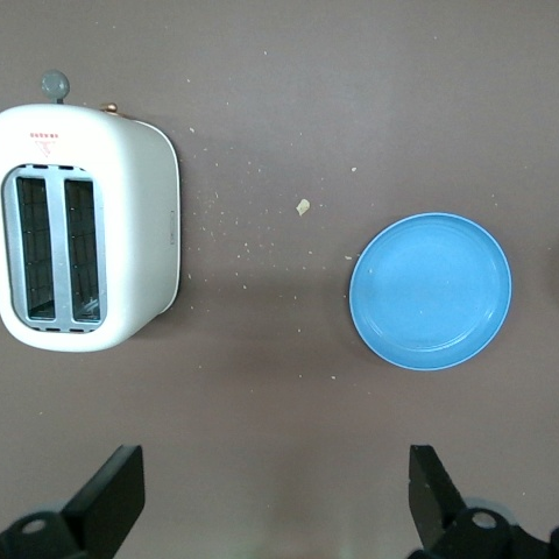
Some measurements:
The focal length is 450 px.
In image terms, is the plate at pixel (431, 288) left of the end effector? no
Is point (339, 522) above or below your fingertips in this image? below
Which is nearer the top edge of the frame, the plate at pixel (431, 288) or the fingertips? the plate at pixel (431, 288)
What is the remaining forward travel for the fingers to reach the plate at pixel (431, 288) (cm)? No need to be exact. 41 centimetres
